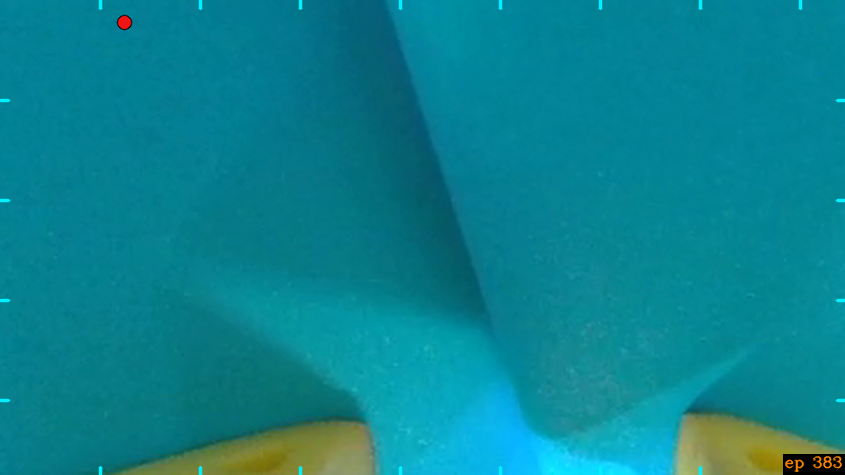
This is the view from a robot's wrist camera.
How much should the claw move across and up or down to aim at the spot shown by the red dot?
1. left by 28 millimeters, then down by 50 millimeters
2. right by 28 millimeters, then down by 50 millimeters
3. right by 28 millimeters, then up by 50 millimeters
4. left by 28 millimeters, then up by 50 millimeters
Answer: 4. left by 28 millimeters, then up by 50 millimeters
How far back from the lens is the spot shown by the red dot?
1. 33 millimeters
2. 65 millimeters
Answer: 2. 65 millimeters
